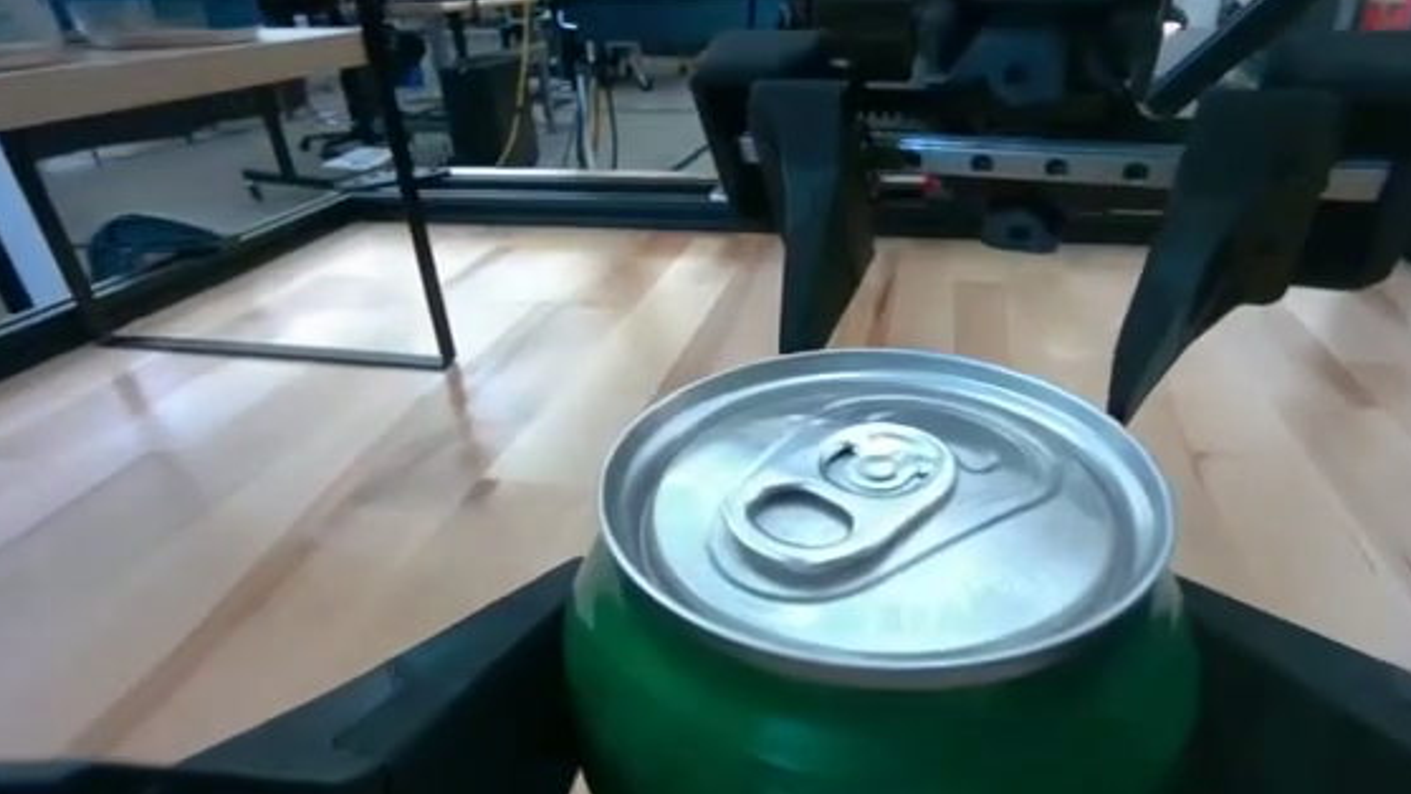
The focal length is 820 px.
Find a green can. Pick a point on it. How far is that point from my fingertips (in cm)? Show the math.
Where the fingertips would meet: pixel (862, 596), depth ~ 11.0 cm
Green can: pixel (883, 651), depth ~ 6.5 cm
Ahead = object depth - fingertip depth = 6.5 - 11.0 = -4.5 cm
Right of the fingertips ~ -0.2 cm
Down from the fingertips ~ -0.3 cm
Distance = sqrt(ahead**2 + right**2 + down**2) = sqrt((-4.5)**2 + (-0.2)**2 + (-0.3)**2) = 4.5 cm
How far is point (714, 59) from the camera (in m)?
0.229
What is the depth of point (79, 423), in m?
0.346
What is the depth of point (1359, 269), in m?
0.204
